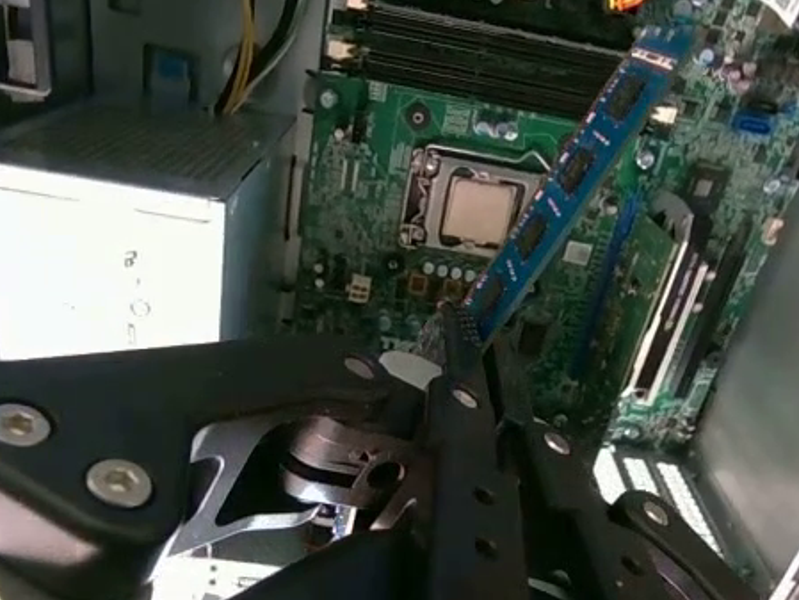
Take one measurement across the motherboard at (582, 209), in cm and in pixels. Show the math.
Real size ≈ 24.4 cm
Opposite edges: (305, 183), (783, 228)
Size in the image = √((783 − 305)² + (228 − 183)²) = 480 px
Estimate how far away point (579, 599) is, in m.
0.093
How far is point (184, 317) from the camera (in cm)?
23.6
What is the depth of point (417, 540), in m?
0.089
